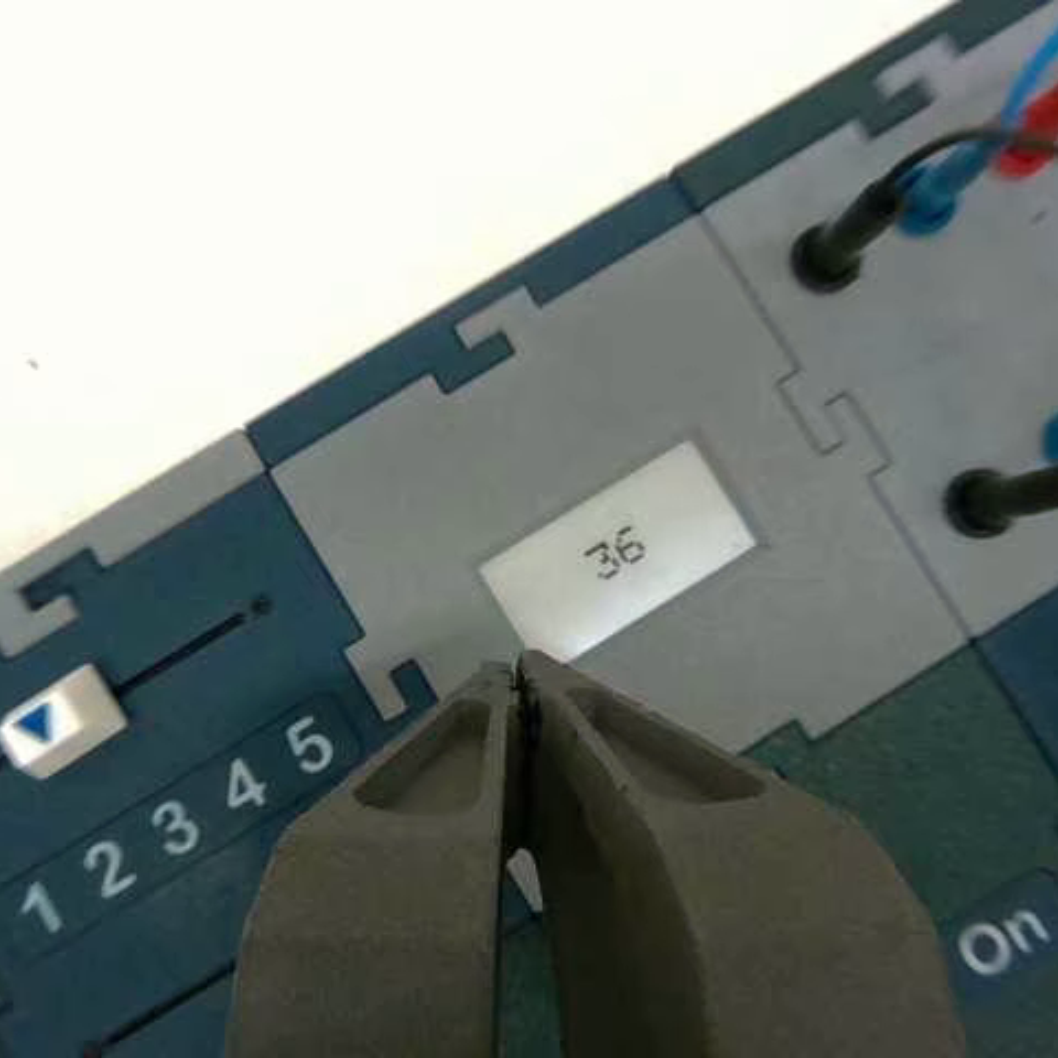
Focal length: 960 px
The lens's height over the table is 272 millimetres.
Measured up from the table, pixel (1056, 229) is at 86 millimetres.
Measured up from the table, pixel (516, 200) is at 0 millimetres.
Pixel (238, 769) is 88 millimetres above the table.
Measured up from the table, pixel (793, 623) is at 86 millimetres.
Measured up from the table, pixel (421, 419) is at 87 millimetres.
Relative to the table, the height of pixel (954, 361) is 86 millimetres.
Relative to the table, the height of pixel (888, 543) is 86 millimetres.
